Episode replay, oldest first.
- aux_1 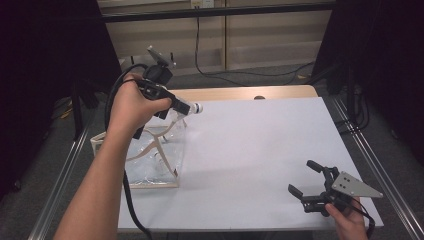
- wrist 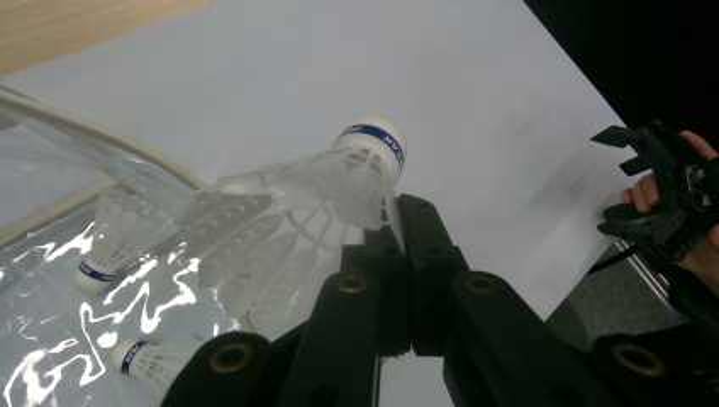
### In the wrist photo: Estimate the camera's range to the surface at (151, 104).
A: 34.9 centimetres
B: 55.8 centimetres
A

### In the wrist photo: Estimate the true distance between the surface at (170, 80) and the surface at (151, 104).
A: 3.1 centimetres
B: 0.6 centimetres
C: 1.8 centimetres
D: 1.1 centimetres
A

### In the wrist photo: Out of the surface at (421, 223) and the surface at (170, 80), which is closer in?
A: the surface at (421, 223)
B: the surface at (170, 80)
A

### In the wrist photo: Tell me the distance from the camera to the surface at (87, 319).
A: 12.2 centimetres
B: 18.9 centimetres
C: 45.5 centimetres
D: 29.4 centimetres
D

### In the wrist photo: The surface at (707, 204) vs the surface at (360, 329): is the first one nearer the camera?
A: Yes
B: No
B

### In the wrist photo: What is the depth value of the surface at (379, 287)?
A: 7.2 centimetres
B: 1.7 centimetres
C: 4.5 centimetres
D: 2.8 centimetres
A

